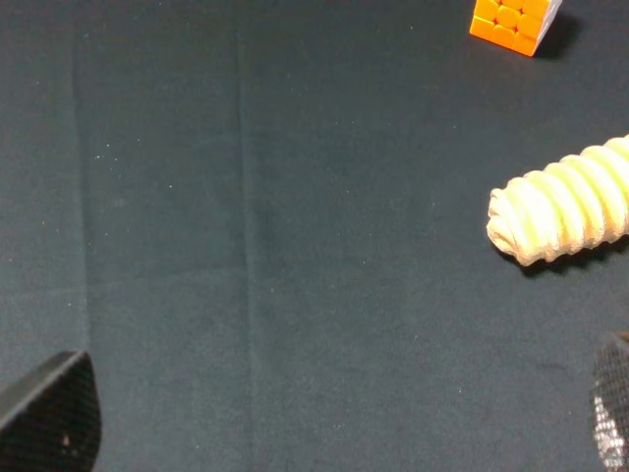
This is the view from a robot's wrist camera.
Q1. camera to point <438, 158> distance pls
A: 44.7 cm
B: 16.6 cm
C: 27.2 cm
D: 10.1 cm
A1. A: 44.7 cm

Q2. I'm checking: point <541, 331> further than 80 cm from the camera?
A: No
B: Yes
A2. A: No

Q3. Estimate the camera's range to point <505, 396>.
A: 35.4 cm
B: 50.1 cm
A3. A: 35.4 cm

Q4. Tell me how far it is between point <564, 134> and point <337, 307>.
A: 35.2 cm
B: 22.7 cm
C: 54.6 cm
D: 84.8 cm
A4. B: 22.7 cm

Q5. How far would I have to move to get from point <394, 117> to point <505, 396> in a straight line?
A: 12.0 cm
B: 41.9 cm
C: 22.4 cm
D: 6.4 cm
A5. C: 22.4 cm

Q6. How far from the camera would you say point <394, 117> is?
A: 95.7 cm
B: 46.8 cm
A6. B: 46.8 cm

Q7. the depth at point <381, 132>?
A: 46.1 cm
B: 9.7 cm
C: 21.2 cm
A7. A: 46.1 cm

